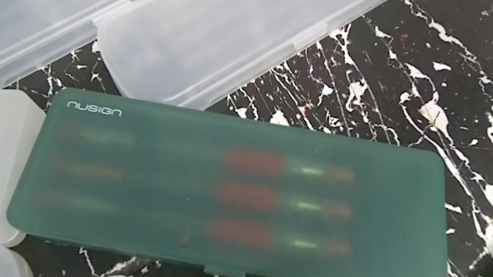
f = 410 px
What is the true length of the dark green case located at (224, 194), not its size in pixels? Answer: 19.7 centimetres.
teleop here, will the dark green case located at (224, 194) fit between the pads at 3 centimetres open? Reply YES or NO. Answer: NO.
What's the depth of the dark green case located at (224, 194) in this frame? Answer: 19.2 centimetres.
